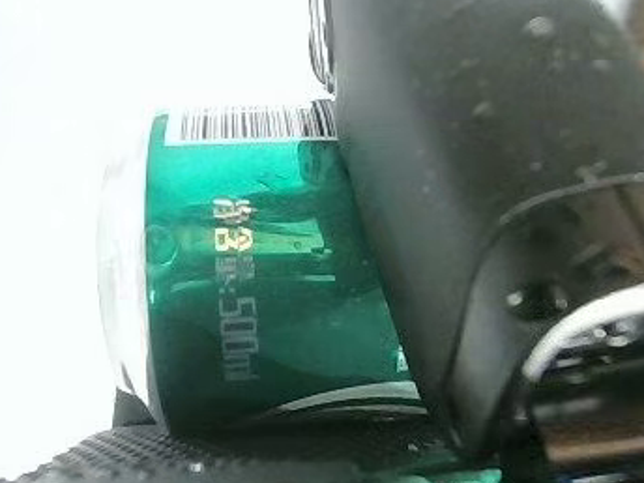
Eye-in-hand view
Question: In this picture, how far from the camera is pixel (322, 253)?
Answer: 6.8 cm

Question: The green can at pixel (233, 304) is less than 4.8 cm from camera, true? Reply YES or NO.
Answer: NO

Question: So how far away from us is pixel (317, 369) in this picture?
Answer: 7.0 cm

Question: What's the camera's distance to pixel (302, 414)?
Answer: 7.1 cm

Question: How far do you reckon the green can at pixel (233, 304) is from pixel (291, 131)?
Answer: 2.4 cm

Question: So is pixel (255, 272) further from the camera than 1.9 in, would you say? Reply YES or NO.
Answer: YES

